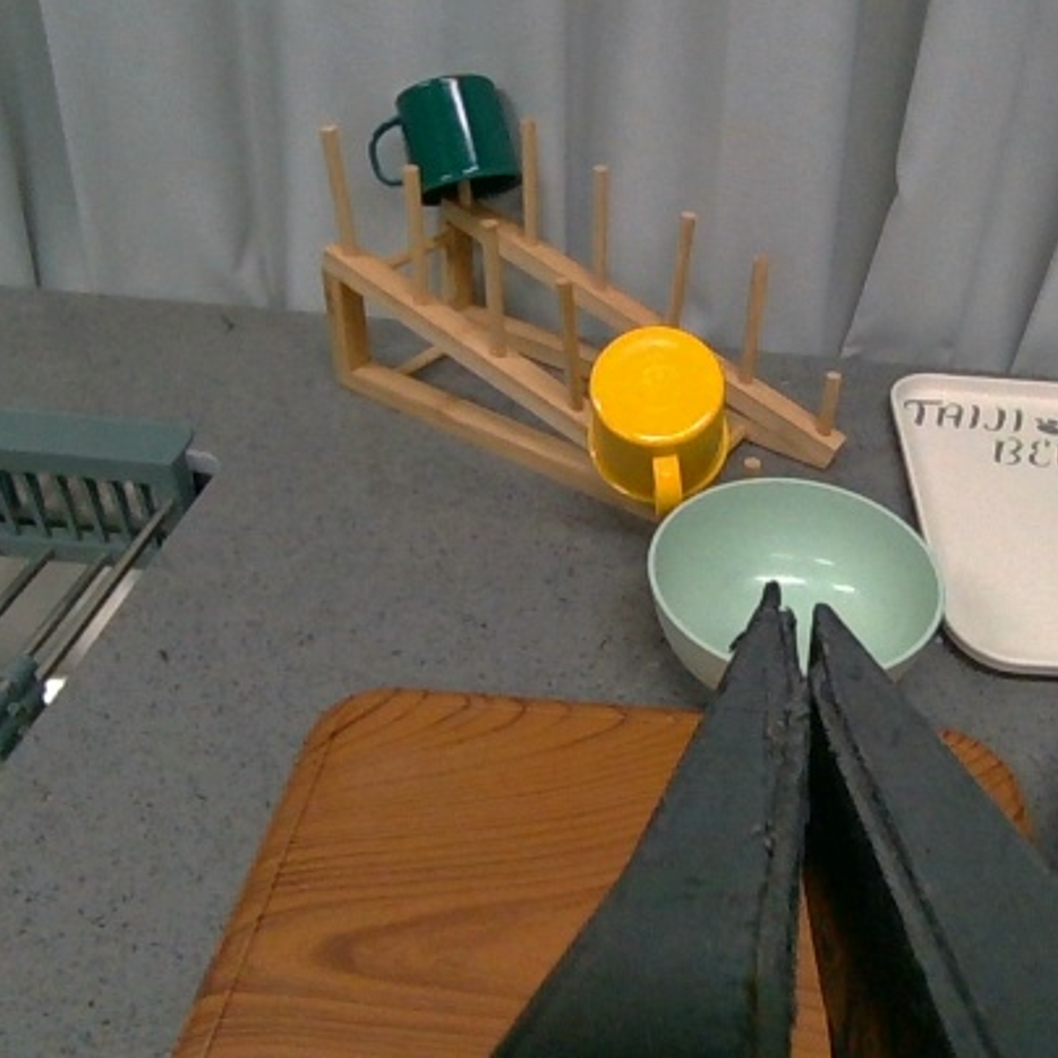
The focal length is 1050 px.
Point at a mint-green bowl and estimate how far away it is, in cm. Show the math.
Location: (837, 549)
Opposite edges: (652, 586), (936, 573)
Span in pixels = √((936 - 652)² + (586 - 573)²) = 284 px
Physical span ≈ 13.4 cm
Distance from the camera = focal length · physical span / span in pixels = 1050 · 13.4 / 284 = 49.5 cm
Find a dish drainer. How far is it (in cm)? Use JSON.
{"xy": [1, 523], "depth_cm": 64.9}
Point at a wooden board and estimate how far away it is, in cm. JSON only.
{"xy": [450, 834], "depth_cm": 40.9}
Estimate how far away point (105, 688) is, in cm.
47.7
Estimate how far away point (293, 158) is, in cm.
71.9
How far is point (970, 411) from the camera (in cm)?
71.6
